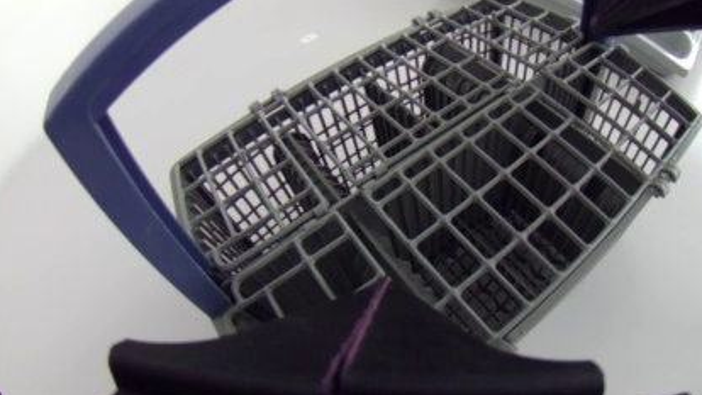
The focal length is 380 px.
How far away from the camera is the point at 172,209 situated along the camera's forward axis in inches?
12.55

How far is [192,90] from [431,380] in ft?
1.49

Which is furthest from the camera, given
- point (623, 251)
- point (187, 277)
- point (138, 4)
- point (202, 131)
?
point (202, 131)

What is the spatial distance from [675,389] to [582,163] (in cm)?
17.2

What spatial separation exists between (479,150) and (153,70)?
1.653 feet

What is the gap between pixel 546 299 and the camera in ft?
0.36

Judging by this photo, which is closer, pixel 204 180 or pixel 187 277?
pixel 187 277

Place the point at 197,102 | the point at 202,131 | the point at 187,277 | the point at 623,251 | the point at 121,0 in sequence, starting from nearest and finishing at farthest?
the point at 187,277, the point at 623,251, the point at 202,131, the point at 197,102, the point at 121,0

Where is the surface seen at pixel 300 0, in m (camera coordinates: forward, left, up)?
(0.496, 0.079, 0.279)

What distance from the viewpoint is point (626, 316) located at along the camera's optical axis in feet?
0.62

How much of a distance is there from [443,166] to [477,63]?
2.79 inches

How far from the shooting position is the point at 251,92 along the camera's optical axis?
38.8 cm

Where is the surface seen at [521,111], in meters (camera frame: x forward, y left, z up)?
(0.157, -0.076, 0.039)

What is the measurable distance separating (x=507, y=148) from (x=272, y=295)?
0.395 ft

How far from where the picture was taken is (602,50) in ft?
0.54

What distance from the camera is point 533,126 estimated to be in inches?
6.28

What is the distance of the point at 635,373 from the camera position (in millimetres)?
167

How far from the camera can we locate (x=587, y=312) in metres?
0.20

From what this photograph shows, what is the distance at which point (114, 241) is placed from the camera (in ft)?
1.04

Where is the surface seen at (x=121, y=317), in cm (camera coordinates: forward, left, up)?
(26.9, 19.4, -9.9)

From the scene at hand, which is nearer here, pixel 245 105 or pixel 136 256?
pixel 136 256

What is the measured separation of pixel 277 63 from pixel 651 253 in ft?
1.32

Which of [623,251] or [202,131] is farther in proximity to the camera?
[202,131]
